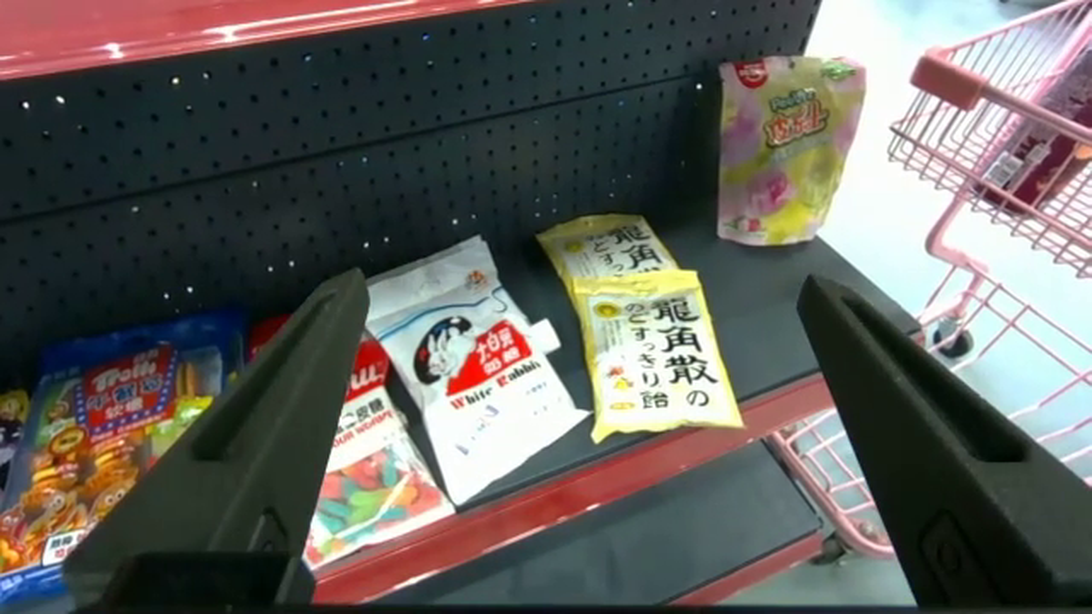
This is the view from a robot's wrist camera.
From the camera's view, which side of the yellow pouch faces away from the cart, right or left, so a sideways reach there won't hit the cart? Answer: Left.
Calling sorted(objects, key=lambda o: o.y) on pixel coordinates with y pointing down, which is last, the cart or the yellow pouch? Answer: The yellow pouch.
If someone looked at this image through the back of the sheet, on which side of the yellow pouch would they see the cart, left or right? Answer: Left.
If a horizontal line sweeps up the photo from its bottom edge, which would it touch first, the yellow pouch or the cart? Answer: The yellow pouch.
